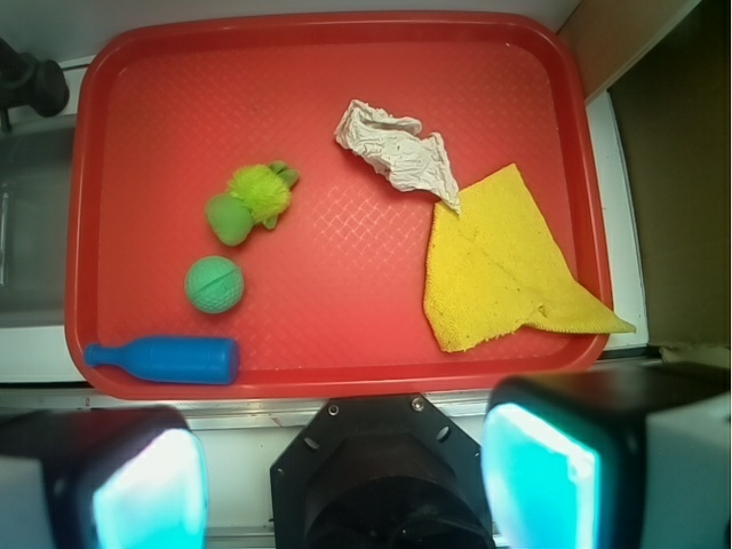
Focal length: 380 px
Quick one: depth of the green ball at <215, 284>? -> Roughly 9.8 inches.
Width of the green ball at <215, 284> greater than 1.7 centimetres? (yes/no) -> Yes.
